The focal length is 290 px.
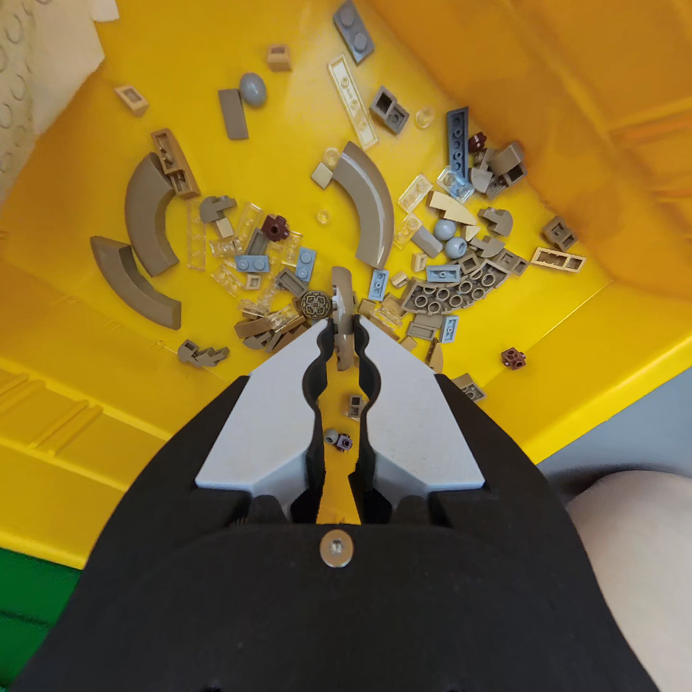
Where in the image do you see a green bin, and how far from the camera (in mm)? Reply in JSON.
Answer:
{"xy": [22, 599], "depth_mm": 162}

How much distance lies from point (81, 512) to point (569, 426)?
20.7cm

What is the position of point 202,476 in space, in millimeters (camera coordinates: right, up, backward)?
(-33, -30, -66)

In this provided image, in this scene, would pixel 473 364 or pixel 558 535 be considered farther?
pixel 473 364

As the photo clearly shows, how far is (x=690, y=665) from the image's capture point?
13.8cm

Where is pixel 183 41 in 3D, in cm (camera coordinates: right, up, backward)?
(-6.1, 11.5, -11.0)

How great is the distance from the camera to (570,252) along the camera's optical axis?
0.479ft

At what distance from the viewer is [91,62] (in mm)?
104

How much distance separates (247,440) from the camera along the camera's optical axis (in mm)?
74

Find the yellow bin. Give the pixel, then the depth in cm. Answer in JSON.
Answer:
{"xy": [112, 419], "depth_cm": 13.0}

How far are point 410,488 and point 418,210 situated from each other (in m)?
0.123

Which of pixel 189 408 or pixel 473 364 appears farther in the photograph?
pixel 473 364

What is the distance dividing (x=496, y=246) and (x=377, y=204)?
0.060 m

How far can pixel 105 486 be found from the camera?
0.113 m

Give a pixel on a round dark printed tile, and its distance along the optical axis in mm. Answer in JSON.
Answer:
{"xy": [316, 305], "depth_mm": 150}

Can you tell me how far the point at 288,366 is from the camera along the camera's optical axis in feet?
0.327

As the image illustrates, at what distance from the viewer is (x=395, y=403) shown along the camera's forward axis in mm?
84

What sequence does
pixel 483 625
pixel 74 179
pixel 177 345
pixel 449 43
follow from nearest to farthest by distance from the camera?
1. pixel 483 625
2. pixel 449 43
3. pixel 74 179
4. pixel 177 345

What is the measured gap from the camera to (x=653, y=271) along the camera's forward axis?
0.125 metres

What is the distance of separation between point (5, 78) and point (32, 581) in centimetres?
24.5
